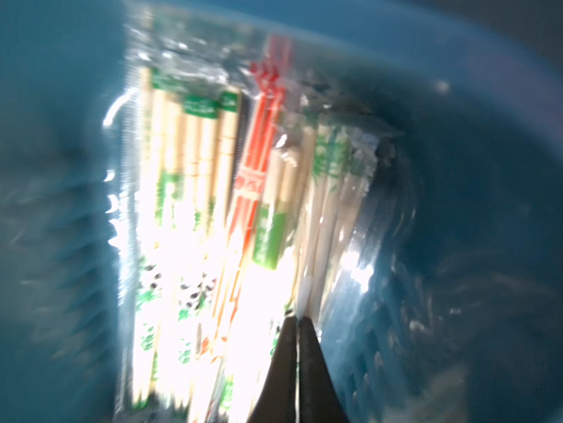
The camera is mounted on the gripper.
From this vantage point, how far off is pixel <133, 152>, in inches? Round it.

Approx. 4 in

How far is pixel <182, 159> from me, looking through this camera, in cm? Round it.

Approx. 9 cm

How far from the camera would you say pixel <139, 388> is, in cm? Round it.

Approx. 15 cm

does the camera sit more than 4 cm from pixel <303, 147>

Yes

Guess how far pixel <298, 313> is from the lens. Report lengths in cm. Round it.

Approx. 10 cm

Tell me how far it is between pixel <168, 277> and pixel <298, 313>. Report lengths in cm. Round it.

Approx. 6 cm

